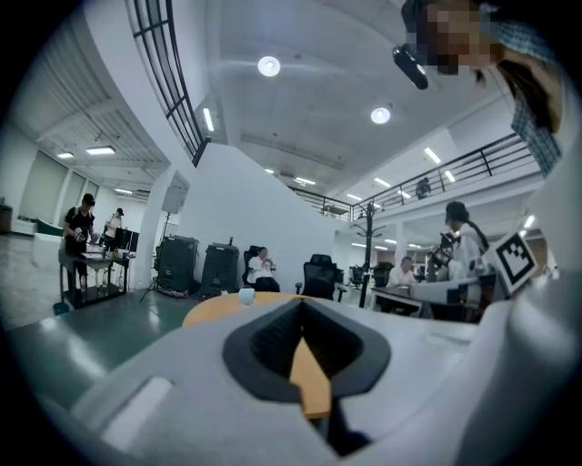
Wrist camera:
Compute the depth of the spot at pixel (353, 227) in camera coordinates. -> 15.1 ft
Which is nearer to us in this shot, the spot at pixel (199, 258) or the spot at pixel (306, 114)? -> the spot at pixel (199, 258)
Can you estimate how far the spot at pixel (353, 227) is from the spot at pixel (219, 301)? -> 15.4 ft
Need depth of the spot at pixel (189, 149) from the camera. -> 7.2 ft
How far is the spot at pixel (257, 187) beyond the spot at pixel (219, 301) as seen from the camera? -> 7.2 ft
